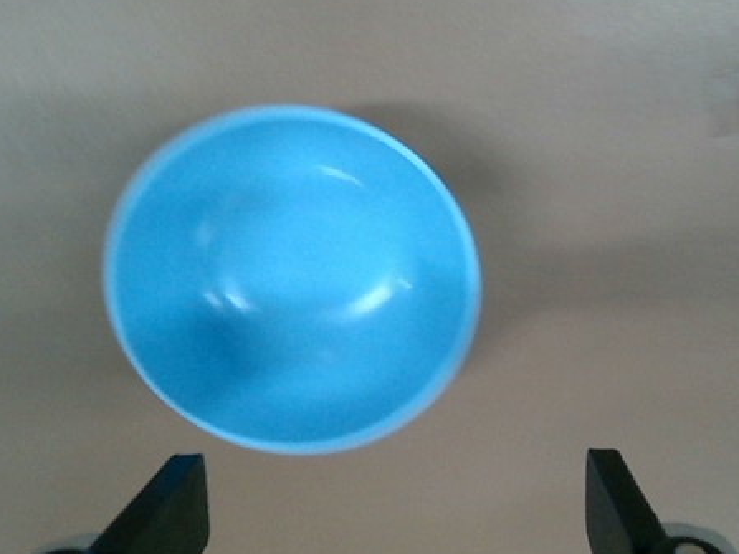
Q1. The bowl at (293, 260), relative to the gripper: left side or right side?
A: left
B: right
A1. A: left

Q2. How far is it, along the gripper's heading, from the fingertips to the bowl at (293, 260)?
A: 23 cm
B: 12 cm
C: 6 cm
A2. B: 12 cm

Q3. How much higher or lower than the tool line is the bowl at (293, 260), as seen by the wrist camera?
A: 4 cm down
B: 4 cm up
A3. B: 4 cm up

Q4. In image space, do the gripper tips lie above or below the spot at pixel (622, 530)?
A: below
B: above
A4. B: above

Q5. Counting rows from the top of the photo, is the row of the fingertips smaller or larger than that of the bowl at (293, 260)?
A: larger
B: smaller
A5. A: larger

